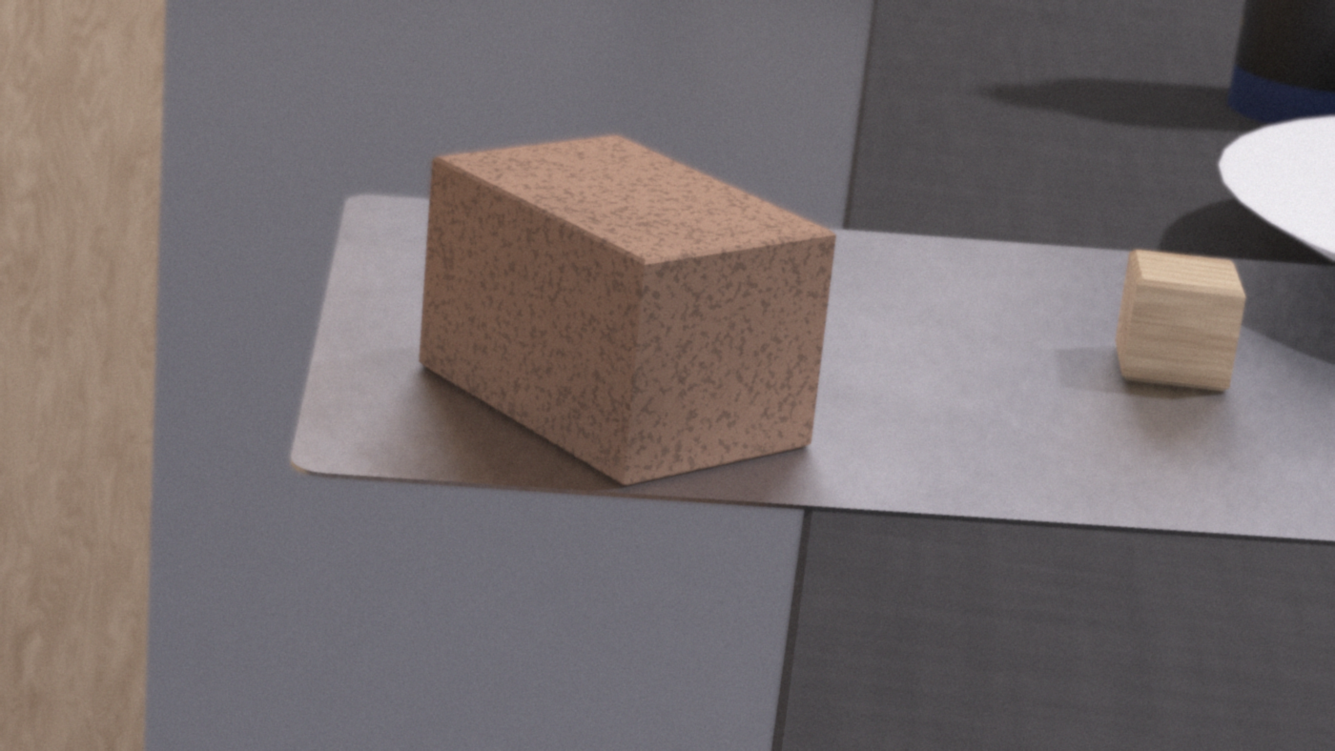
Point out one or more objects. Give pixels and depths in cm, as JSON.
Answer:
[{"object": "cube", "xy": [1180, 320], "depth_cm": 67.2}]

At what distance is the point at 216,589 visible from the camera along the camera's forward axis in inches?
84.74

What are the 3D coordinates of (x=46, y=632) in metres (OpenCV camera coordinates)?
(-0.257, 0.106, 1.127)

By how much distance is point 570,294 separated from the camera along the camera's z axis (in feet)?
1.937

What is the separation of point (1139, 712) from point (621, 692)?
1556 millimetres

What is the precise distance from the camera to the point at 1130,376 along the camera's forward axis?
67.8cm

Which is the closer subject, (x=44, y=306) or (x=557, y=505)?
(x=44, y=306)

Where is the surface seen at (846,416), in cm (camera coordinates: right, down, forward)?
(4.2, 1.0, 63.8)

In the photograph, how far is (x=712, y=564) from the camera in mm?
2284

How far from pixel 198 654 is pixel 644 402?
1.519 metres

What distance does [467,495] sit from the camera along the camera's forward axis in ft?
7.784

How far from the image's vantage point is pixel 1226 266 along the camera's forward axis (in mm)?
687

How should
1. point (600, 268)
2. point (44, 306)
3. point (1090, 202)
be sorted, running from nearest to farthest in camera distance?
point (600, 268) → point (1090, 202) → point (44, 306)

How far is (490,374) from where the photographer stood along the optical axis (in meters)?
0.620

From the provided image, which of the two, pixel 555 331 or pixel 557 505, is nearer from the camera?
pixel 555 331

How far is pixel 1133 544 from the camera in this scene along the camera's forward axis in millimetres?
586

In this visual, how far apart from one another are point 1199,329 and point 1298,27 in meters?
0.288

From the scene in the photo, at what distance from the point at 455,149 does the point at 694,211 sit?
2790 mm
